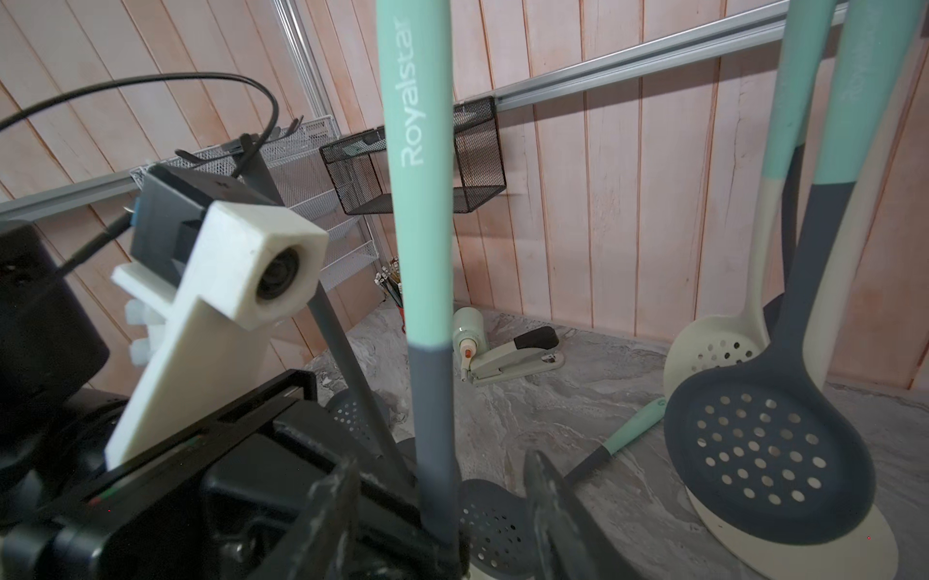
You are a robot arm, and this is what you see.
**Which way to the mint-handled skimmer at (769, 454) from the tool tip, left or right?**
Right!

**Distance the end effector must still advance to draw even with the mint-handled skimmer at (769, 454)? Measure in centimetres.**
9.0 centimetres forward.

